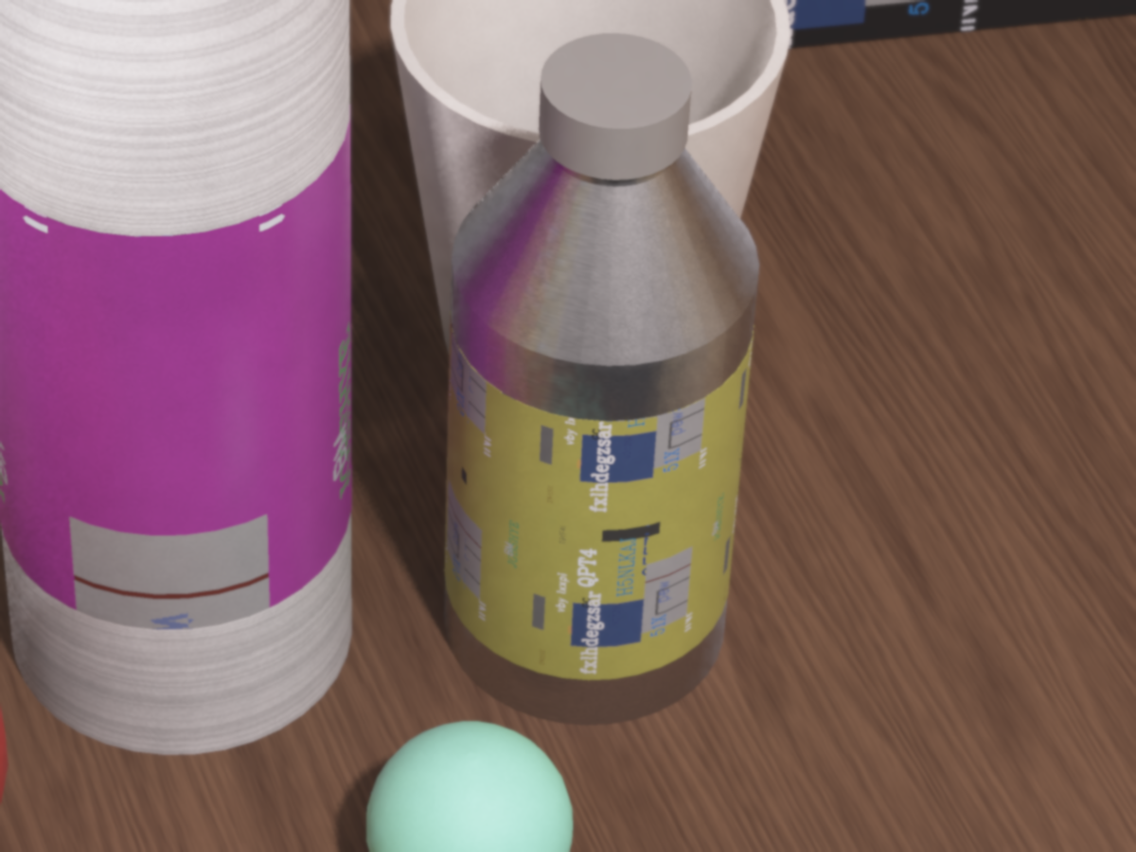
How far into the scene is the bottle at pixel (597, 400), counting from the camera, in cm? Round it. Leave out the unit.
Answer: 77
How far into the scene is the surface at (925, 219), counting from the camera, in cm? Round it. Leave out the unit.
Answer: 96
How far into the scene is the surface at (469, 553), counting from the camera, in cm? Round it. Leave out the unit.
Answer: 82
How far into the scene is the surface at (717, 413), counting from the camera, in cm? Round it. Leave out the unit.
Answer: 78
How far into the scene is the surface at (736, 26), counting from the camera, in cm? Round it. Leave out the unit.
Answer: 89
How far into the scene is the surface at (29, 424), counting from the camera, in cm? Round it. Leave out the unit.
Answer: 77
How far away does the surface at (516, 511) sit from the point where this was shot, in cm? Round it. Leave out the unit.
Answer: 80
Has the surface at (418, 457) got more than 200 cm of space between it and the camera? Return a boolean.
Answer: false
